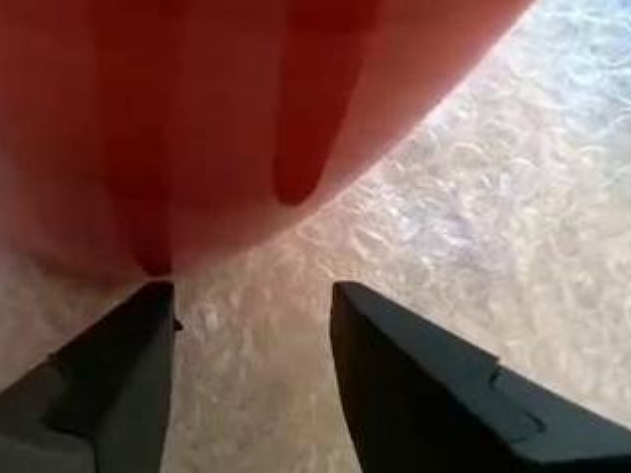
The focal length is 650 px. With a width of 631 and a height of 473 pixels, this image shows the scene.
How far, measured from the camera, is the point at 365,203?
147 mm

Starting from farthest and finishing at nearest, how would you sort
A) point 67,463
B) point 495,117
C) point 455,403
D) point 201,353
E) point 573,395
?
point 495,117 → point 573,395 → point 201,353 → point 455,403 → point 67,463

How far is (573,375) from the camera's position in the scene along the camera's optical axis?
14.6cm

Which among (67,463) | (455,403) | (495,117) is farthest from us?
(495,117)

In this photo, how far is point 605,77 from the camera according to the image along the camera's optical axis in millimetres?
200

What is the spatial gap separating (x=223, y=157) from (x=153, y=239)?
28 millimetres

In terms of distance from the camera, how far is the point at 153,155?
2.73 inches

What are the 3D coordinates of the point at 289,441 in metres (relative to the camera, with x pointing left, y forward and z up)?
(0.005, 0.116, -0.036)

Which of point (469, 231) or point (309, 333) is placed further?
point (469, 231)

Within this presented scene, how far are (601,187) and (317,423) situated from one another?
0.333 feet

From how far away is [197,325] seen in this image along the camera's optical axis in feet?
0.393

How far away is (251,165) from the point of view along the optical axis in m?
0.075

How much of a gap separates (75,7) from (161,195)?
0.033 meters

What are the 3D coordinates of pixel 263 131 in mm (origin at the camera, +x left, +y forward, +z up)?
(6, 68, 11)

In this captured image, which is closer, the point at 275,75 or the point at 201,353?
the point at 275,75

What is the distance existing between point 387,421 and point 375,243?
6.0 centimetres

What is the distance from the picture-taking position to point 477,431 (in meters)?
0.068

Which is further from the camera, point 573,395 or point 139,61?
point 573,395

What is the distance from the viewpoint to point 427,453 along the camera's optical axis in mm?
77

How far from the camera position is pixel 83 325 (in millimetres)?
111

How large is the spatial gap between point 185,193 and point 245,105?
20 millimetres

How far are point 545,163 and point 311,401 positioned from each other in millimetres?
92

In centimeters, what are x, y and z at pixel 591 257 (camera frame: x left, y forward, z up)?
(-6.2, 16.4, -0.4)
